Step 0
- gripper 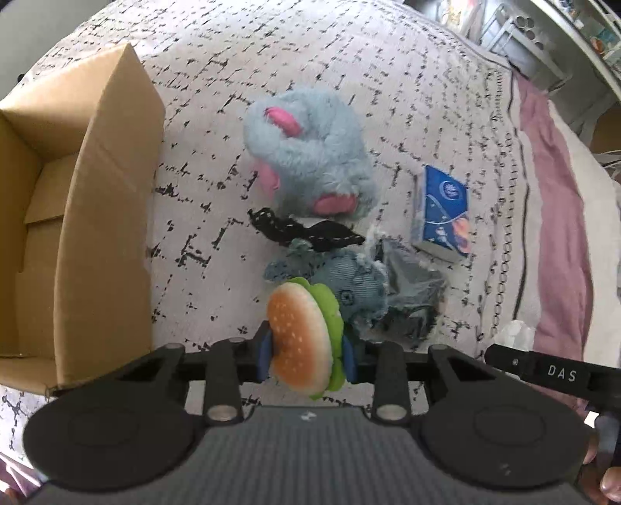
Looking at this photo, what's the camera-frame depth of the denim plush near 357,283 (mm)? 161 millimetres
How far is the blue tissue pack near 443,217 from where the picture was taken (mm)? 218 millimetres
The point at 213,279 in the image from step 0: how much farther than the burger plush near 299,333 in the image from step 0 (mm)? 65 millimetres
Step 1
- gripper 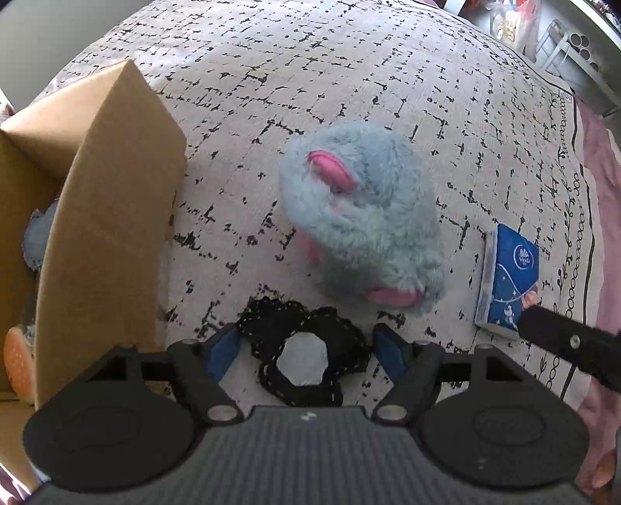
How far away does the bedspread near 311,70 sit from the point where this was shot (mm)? 237 millimetres
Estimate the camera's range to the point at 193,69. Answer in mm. 239 millimetres
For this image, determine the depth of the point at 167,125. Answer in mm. 146 millimetres
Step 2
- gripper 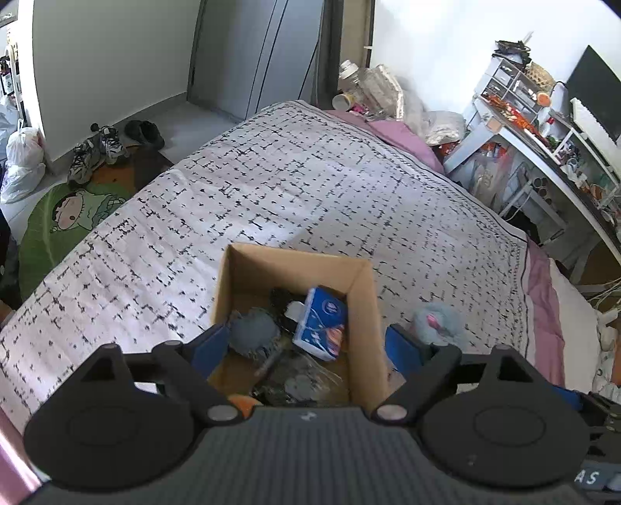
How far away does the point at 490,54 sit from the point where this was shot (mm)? 733 millimetres
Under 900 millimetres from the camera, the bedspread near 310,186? yes
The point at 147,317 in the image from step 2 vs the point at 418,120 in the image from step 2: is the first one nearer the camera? yes
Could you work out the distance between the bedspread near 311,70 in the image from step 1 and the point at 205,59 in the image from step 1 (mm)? 122 millimetres
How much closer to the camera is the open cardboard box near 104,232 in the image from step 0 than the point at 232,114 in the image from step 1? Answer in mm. 95 millimetres
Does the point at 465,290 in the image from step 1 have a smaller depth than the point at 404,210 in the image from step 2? yes
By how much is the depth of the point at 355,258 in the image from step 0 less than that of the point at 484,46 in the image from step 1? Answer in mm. 133 millimetres
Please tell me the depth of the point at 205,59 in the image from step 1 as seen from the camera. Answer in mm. 248 millimetres
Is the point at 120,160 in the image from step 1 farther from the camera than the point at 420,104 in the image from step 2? no
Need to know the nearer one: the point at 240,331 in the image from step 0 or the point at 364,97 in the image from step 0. the point at 240,331 in the image from step 0
